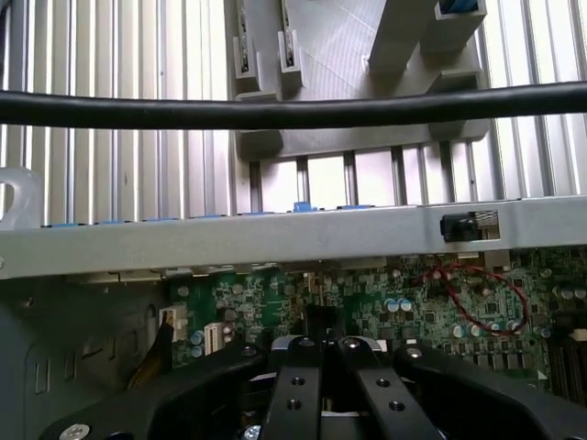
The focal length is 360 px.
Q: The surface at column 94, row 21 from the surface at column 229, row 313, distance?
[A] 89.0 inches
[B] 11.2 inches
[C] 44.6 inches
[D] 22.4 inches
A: B
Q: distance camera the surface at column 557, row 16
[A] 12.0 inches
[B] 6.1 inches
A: A
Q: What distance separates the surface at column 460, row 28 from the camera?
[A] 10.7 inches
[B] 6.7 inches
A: A
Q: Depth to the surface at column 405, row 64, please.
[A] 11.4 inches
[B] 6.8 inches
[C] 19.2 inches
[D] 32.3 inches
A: A
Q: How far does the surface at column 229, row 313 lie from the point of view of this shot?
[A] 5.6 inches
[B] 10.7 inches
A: B
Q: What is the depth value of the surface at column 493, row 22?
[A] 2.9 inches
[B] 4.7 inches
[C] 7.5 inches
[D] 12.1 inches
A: D
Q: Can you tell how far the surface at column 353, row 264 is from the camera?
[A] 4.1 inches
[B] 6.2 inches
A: B
